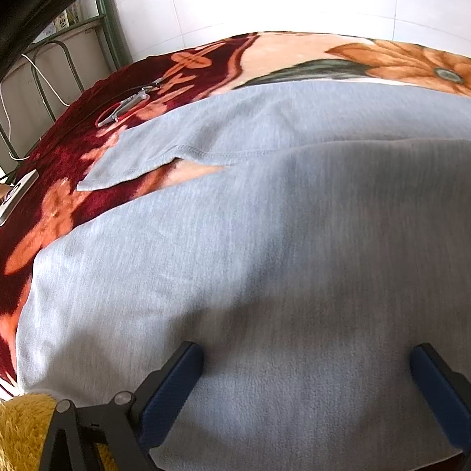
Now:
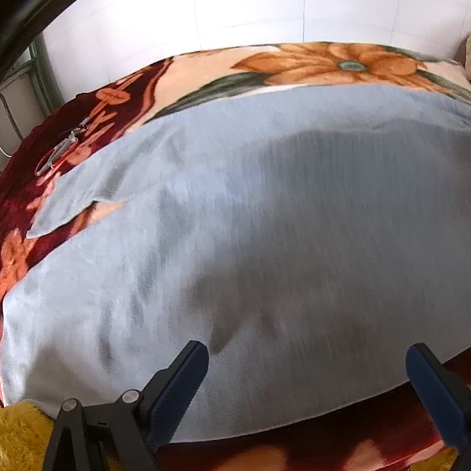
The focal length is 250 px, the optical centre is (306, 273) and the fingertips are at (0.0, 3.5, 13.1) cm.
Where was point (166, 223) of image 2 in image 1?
[297, 207]
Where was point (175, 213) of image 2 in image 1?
[306, 193]
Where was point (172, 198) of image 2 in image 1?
[301, 174]
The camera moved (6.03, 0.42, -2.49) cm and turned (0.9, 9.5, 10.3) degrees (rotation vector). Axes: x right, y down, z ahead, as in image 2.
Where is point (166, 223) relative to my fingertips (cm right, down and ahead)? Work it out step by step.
Same point in image 1: (297, 207)
Lens distortion: too large to triangulate
Depth: about 14.2 cm
Right of the camera: about -9.1 cm
Down from the camera: about -3.2 cm
Offset = (right, down, depth) - fingertips = (-9.1, -3.2, 14.2) - (0.0, 3.5, 13.1) = (-9.1, -6.7, 1.1) cm
Between the fingers? no
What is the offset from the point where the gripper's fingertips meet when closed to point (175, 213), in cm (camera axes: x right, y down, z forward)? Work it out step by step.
Same point in image 1: (306, 193)
Lens distortion: too large to triangulate
Depth: about 14.5 cm
Right of the camera: about -8.6 cm
Down from the camera: about -3.9 cm
Offset = (right, down, depth) - fingertips = (-8.6, -3.9, 14.5) - (0.0, 3.5, 13.1) = (-8.6, -7.4, 1.4) cm
Between the fingers? no
